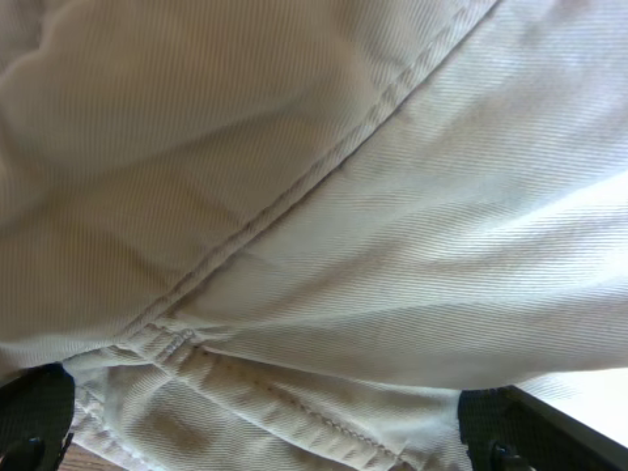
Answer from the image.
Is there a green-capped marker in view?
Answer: No, there is no green-capped marker in view.
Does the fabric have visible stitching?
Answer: Yes, stitching can be seen along its seams.
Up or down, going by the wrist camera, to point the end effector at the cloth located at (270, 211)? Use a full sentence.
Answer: In the wrist camera frame, the gripper points at the cloth located at (270, 211) by going up.
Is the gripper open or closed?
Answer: The gripper is open, with its two fingers far apart.
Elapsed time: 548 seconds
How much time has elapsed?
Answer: The elapsed time is 548 seconds.
